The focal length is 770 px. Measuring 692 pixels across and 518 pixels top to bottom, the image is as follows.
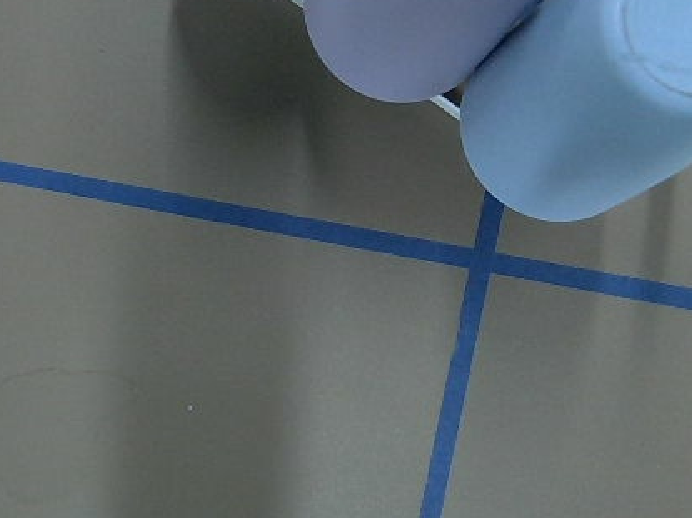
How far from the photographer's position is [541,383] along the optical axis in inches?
14.56

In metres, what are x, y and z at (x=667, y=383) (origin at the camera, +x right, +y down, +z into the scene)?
(0.148, 0.058, 0.369)

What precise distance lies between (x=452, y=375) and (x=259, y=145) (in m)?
0.144

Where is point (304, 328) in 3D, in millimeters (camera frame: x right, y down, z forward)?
(-20, 34, 371)

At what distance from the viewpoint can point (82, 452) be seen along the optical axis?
1.226 ft

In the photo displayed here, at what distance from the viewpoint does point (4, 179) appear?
371 mm

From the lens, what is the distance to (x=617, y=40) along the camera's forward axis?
210mm

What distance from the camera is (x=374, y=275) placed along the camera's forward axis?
370mm

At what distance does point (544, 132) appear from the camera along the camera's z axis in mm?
247

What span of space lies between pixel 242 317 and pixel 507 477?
5.79 inches

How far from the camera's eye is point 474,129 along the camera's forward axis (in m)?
0.293

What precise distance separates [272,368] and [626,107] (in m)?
0.213

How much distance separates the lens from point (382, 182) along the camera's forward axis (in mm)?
369

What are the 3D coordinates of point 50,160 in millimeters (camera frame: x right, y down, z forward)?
(-146, -49, 371)

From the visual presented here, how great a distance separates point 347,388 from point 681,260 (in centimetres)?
16.5

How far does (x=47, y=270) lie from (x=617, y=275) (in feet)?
0.898

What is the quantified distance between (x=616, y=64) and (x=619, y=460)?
223 mm

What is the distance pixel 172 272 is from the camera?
1.218 ft
